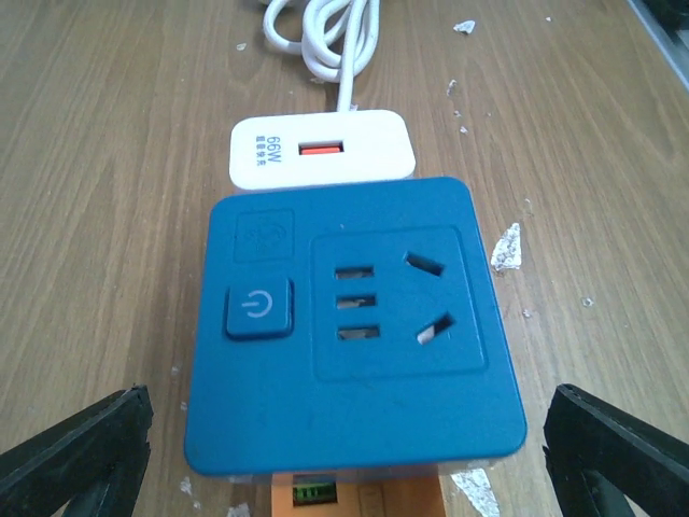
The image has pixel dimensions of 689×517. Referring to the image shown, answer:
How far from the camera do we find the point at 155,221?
0.667ft

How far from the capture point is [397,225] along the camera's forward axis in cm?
9.1

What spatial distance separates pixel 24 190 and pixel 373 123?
0.194 meters

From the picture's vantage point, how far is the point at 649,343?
0.174 m

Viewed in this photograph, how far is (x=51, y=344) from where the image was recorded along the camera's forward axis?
17.3cm

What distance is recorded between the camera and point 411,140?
0.230 meters

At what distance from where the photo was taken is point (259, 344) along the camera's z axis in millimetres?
80

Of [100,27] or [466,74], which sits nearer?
[466,74]

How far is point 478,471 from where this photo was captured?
5.90 inches

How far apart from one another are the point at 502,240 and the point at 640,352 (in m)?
0.072

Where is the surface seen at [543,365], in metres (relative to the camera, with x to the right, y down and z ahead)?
(0.081, 0.041, 0.169)

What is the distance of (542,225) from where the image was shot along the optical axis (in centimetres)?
20.3

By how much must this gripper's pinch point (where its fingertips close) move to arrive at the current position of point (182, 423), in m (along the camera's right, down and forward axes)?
(-0.061, 0.026, 0.062)

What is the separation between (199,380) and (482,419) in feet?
0.165

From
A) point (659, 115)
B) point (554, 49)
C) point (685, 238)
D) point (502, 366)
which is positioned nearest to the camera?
point (502, 366)

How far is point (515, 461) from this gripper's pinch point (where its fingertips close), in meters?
0.092

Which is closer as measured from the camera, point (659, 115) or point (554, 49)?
point (659, 115)

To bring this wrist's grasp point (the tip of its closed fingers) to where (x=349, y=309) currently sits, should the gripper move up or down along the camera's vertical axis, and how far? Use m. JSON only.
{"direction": "up", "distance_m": 0.025}

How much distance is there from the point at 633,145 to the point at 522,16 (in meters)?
0.128

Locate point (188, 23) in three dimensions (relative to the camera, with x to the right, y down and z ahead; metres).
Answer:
(-0.105, -0.164, 0.285)

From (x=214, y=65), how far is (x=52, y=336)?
182 mm

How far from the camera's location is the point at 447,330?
0.078 m

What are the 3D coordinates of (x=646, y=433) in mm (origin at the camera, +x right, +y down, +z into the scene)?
(50, 28, 69)

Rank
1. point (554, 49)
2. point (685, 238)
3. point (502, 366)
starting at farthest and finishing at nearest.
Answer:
1. point (554, 49)
2. point (685, 238)
3. point (502, 366)

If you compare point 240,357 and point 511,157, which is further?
point 511,157

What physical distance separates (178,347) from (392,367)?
12.4 centimetres

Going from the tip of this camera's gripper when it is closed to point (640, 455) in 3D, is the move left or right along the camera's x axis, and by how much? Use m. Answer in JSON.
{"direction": "right", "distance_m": 0.044}
